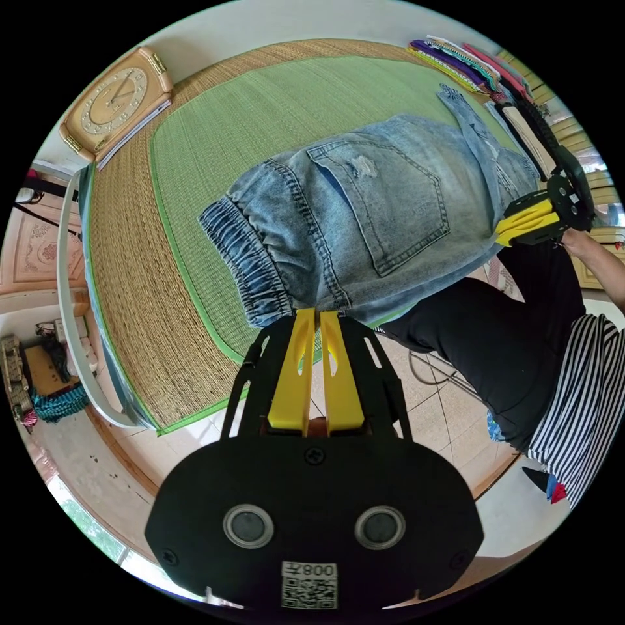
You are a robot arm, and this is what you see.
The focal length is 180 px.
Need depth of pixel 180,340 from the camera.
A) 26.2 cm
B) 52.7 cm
A) 26.2 cm
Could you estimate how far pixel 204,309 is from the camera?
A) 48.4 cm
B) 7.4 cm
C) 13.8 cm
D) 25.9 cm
D) 25.9 cm
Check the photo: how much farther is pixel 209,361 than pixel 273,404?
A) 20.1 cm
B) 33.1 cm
A) 20.1 cm
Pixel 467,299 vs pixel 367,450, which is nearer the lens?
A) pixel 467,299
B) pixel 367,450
B) pixel 367,450
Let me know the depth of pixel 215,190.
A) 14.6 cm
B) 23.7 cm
B) 23.7 cm
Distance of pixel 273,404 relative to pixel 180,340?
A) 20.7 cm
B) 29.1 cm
B) 29.1 cm
